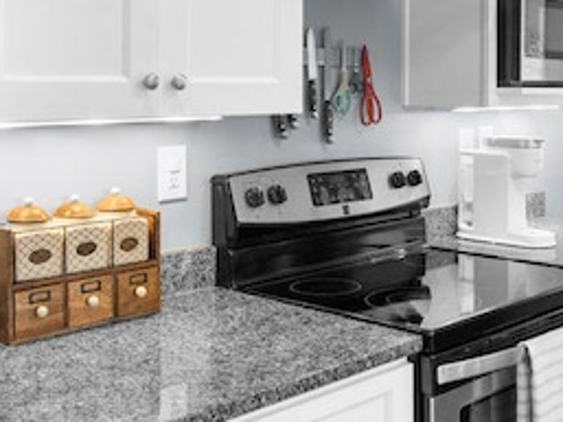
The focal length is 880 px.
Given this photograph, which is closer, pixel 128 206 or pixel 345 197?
pixel 128 206

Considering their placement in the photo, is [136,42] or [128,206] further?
[128,206]

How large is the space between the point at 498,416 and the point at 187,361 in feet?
2.28

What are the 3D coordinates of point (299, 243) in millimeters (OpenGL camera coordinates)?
(45, -77, -2239)

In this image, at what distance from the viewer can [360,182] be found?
2406 mm

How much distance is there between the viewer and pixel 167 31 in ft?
5.29

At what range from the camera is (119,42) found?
61.0 inches

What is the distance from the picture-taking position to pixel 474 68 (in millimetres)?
2465

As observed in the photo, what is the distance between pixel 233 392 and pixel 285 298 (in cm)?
61

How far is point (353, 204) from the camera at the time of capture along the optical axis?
238cm

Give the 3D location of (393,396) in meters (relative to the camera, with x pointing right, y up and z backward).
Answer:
(0.21, -0.33, -1.66)

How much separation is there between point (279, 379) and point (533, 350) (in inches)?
26.1

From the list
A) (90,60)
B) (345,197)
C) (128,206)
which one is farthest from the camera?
(345,197)

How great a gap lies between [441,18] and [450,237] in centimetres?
68

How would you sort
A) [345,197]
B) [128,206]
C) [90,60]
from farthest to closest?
[345,197] > [128,206] > [90,60]

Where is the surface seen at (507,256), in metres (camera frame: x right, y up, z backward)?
(0.61, -0.12, -2.39)

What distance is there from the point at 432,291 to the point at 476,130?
106cm

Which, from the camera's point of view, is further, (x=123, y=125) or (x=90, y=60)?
(x=123, y=125)

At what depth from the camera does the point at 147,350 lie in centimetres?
164

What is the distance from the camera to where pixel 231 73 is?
5.70 ft

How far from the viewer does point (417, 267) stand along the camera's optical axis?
7.48 ft

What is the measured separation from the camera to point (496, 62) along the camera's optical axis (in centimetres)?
244

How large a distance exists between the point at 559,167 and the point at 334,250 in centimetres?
143
